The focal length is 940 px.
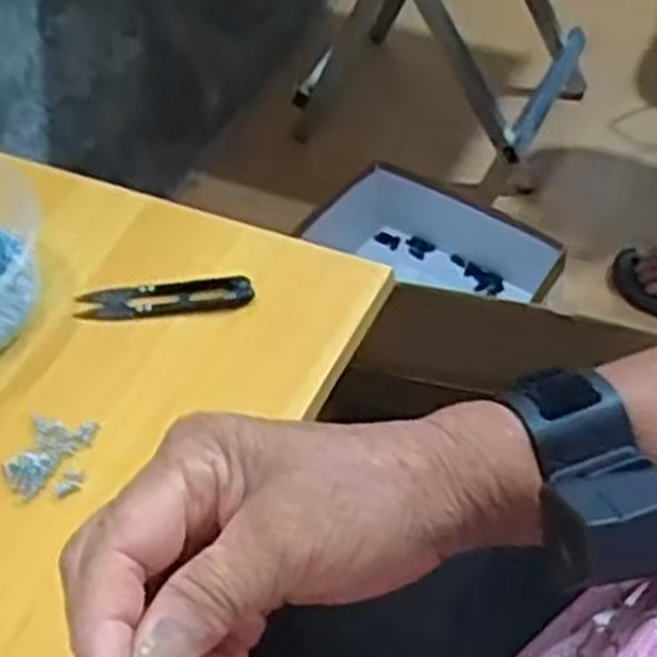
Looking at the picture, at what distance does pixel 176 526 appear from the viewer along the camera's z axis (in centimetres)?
27.5

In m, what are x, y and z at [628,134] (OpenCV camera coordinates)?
(0.432, -0.276, 1.361)

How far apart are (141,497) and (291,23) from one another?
1319 mm

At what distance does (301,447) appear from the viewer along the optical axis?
0.945 feet

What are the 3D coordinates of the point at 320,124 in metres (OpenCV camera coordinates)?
(-0.004, -0.277, 1.386)

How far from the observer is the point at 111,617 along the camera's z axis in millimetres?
260

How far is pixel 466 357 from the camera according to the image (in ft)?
3.011

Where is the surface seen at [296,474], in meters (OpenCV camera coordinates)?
(-0.009, 0.044, 0.282)

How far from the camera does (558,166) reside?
1.331 metres

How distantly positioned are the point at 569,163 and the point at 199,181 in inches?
19.93

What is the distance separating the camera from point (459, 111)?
4.817 ft

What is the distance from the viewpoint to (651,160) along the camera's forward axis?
4.379ft

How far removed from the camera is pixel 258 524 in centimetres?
27.8

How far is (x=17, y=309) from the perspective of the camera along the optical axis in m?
0.574

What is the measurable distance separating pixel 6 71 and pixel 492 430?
35.80 inches
